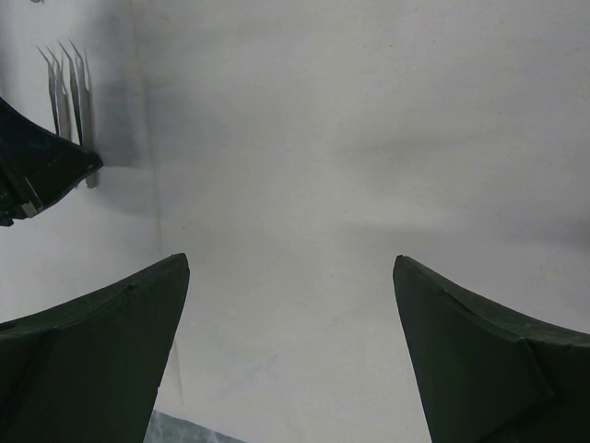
(1) Which is the far one, the spot at (324, 29) or the spot at (112, 257)?
Solution: The spot at (112, 257) is deeper.
(2) Which is the far one, the spot at (183, 428) or the spot at (203, 78)?
Solution: The spot at (183, 428) is deeper.
(3) Which is the far one, the spot at (277, 174) or the spot at (71, 90)?
Solution: The spot at (71, 90) is deeper.
(4) Does the gap between the lens and the spot at (306, 234) exceed 400 mm?
Solution: no
(5) If you stretched a string from the spot at (203, 78) straight to the spot at (277, 174), how long would it be, in millimetres? A rough figure will do.
Solution: Around 86 mm, point to point.
